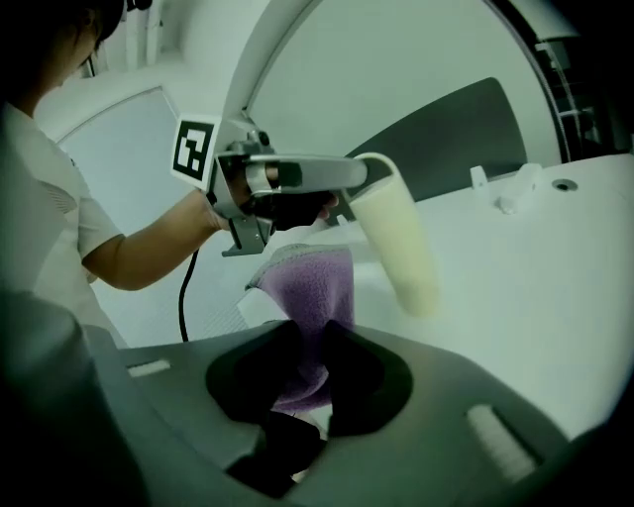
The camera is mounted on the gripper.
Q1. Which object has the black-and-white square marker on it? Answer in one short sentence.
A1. The marker is on the hand-held device that the person is gripping.

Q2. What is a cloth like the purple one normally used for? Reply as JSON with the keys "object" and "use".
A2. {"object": "cloth", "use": "wiping and drying surfaces"}

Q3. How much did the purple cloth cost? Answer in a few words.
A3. The photo can't tell.

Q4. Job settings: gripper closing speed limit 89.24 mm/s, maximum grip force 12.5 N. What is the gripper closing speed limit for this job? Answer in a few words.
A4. 89.24 mm/s

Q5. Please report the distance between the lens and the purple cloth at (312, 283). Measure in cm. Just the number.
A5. 10

